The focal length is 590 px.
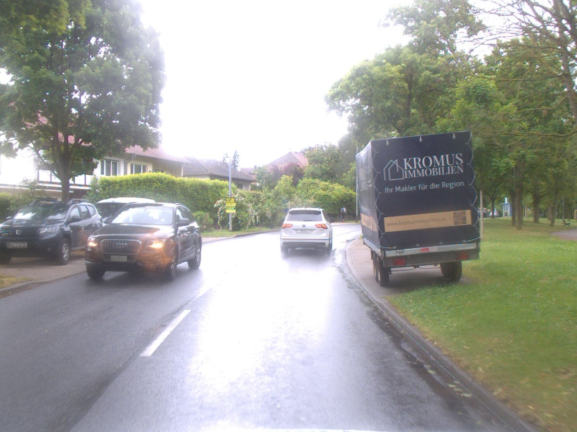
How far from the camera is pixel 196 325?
7970mm

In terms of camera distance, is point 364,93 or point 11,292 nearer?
point 11,292

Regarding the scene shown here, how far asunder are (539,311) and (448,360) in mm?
2428

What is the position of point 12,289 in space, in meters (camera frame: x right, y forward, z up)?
(-4.89, 10.40, -1.25)

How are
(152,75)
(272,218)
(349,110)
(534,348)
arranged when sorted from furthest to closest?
1. (272,218)
2. (349,110)
3. (152,75)
4. (534,348)

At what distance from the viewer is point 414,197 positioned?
11.0 meters

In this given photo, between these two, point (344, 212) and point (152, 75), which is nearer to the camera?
point (152, 75)

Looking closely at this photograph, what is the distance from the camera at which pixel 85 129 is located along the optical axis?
20.3 metres

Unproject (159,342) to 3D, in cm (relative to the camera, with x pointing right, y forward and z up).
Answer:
(-152, 692, -141)

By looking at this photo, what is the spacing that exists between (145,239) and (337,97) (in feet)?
62.3

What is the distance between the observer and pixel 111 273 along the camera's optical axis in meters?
12.6

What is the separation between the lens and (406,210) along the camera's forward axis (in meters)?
11.0

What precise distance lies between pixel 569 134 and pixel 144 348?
38.9 feet

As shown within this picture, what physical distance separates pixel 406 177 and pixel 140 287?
5487mm

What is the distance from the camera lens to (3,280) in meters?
11.0

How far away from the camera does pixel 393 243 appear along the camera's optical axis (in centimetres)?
1097

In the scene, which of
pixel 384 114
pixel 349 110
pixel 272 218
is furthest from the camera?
pixel 272 218

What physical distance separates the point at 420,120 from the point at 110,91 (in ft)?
68.6

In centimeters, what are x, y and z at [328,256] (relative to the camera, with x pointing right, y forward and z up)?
(137, 2046, -133)

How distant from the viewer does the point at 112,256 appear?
41.8 ft

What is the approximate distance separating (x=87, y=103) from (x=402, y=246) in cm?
1584

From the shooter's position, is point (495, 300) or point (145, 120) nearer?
point (495, 300)

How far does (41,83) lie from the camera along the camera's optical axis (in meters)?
19.5
